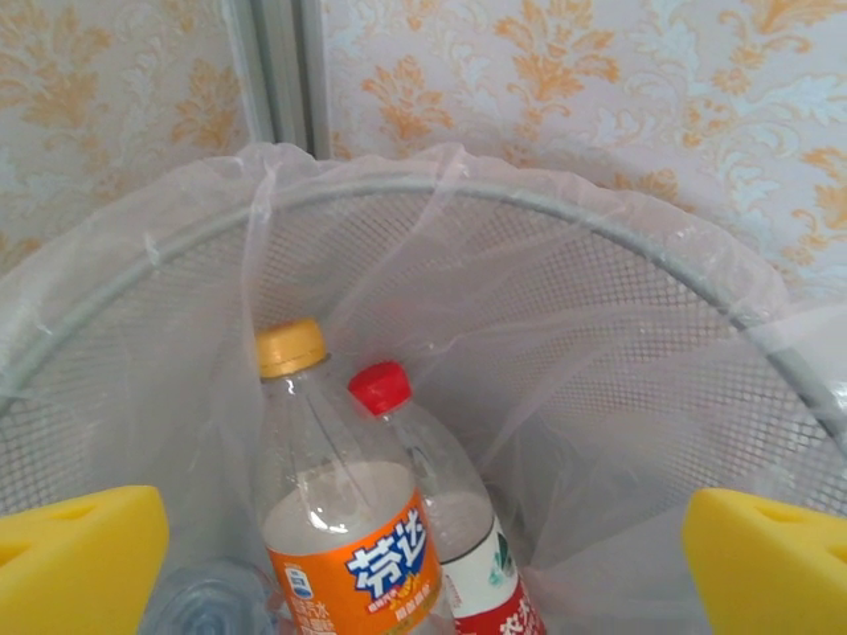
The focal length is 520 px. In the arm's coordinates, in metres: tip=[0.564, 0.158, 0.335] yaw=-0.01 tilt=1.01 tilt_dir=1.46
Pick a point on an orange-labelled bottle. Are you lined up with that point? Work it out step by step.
Orange-labelled bottle: at (351, 562)
Going straight down, the gripper lands at: (379, 577)
Error right in the image ≈ -0.011 m
Error up in the image ≈ 0.005 m
Image right, in the arm's axes = (cos(yaw), sin(yaw)) = (cos(-0.01), sin(-0.01)) = (1.000, -0.010)
Image up, in the arm's axes = (-sin(yaw), cos(yaw)) = (0.010, 1.000)
Move = error right × image right + error up × image up = -0.011 × (1.000, -0.010) + 0.005 × (0.010, 1.000) = (-0.011, 0.005) m
Target = tip + move = (0.564, 0.158) + (-0.011, 0.005) = (0.553, 0.163) m
Distance to move = √((-0.011)² + 0.005²) = 0.012 m
Lined up (within 0.02 m)? 0.012 < 0.02, so yes
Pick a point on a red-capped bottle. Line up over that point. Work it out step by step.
Red-capped bottle: at (444, 523)
Going straight down, the gripper lands at: (379, 577)
Error right in the image ≈ 0.038 m
Error up in the image ≈ 0.031 m
Image right, in the arm's axes = (cos(yaw), sin(yaw)) = (cos(-0.01), sin(-0.01)) = (1.000, -0.010)
Image up, in the arm's axes = (-sin(yaw), cos(yaw)) = (0.010, 1.000)
Move = error right × image right + error up × image up = 0.038 × (1.000, -0.010) + 0.031 × (0.010, 1.000) = (0.038, 0.031) m
Target = tip + move = (0.564, 0.158) + (0.038, 0.031) = (0.602, 0.189) m
Distance to move = √(0.038² + 0.031²) = 0.049 m
Lined up before moving (within 0.02 m)? 0.049 ≥ 0.02, so no
